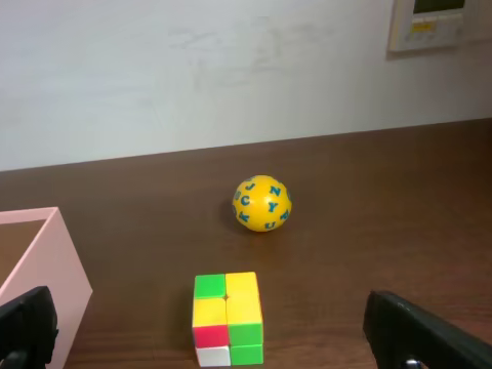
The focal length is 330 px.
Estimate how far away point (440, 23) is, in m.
0.539
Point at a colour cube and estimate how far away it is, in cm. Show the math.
Location: (228, 316)
Edge pixels: (193, 322), (261, 317)
Span in the image = √((261 − 193)² + (322 − 317)²) = 68 px
Physical span ≈ 4.8 cm
Depth = focal length × physical span ÷ span in the image = 330 × 4.8 ÷ 68 = 23.3 cm
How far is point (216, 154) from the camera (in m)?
0.604
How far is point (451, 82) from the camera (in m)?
0.593
